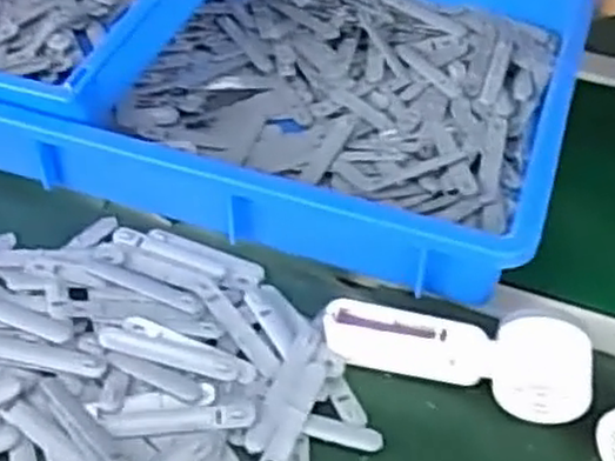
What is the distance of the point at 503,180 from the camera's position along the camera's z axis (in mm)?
665

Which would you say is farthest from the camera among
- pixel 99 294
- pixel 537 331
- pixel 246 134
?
pixel 246 134

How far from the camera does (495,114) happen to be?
717mm

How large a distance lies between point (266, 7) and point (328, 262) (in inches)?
12.53

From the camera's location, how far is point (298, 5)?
82.4cm

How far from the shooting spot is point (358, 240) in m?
0.593

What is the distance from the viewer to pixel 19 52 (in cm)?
70.7

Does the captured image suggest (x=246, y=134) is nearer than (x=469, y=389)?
No

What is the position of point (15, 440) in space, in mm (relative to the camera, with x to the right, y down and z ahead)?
(-183, 131, 542)

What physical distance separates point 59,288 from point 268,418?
0.604ft

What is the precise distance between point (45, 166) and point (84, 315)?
134 millimetres

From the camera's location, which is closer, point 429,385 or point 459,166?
point 429,385

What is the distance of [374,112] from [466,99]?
0.262ft

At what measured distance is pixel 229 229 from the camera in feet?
2.100

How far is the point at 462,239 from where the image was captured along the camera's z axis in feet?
1.798

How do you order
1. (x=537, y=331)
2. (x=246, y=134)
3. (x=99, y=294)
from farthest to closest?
1. (x=246, y=134)
2. (x=99, y=294)
3. (x=537, y=331)

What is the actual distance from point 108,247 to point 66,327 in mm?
80

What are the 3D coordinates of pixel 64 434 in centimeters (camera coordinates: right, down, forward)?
(-15.3, 12.7, 54.4)

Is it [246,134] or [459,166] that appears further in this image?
[246,134]

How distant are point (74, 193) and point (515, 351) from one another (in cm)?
36.2

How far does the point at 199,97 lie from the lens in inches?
28.96

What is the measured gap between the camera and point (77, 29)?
29.14 inches

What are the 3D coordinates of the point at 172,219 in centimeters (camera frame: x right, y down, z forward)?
(-10.6, -0.9, 66.5)
